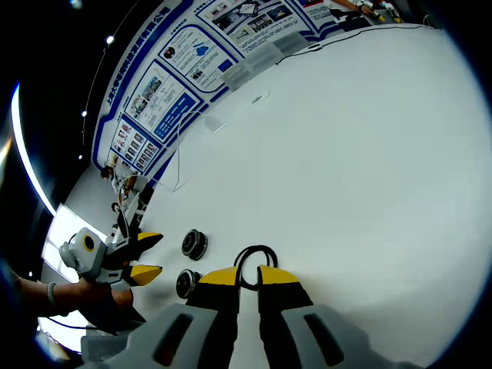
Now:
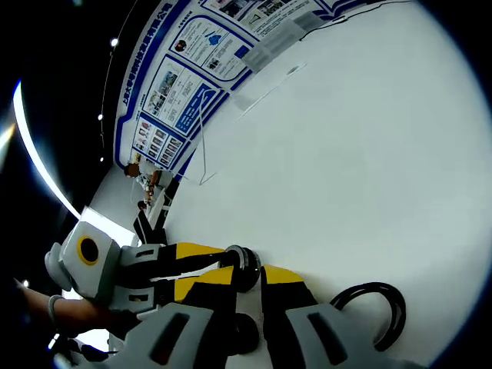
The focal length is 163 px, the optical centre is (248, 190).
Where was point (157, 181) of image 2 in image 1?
[132, 185]
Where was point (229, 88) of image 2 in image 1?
[208, 99]
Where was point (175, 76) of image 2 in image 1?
[160, 82]
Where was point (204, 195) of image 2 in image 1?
[177, 199]
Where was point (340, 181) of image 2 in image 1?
[255, 192]
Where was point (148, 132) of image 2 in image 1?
[127, 135]
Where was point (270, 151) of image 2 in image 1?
[224, 169]
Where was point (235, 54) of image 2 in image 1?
[219, 67]
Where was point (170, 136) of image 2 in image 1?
[147, 141]
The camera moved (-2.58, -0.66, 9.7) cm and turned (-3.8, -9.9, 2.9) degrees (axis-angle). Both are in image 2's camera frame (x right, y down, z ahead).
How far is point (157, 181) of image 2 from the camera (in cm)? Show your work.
Same point in image 1: (132, 185)
Lens distortion: too large to triangulate
Depth by eye ≈ 211.4 cm
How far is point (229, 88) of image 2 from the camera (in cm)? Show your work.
Same point in image 1: (208, 99)
Lens distortion: too large to triangulate
Depth by eye ≈ 189.7 cm
